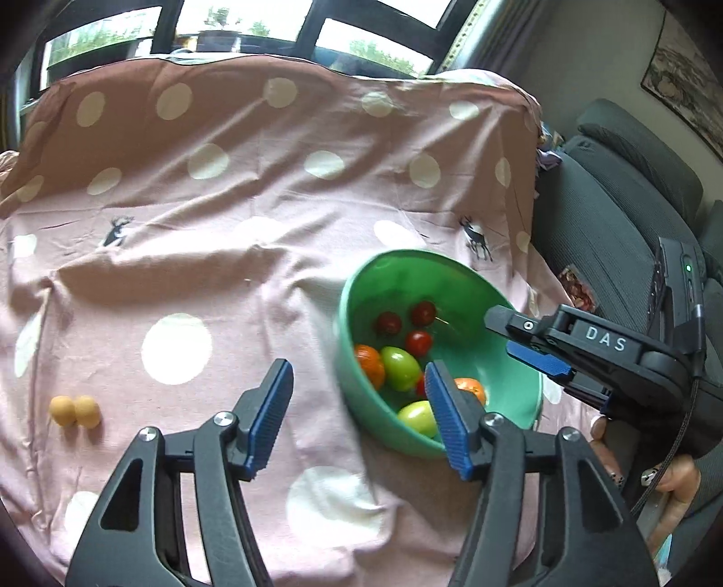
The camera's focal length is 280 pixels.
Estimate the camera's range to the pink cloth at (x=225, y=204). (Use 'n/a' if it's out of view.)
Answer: Somewhere near 32.7 cm.
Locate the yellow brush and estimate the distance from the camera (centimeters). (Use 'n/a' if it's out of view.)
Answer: n/a
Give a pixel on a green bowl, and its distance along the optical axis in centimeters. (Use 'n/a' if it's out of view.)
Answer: (x=505, y=375), 26.0 cm
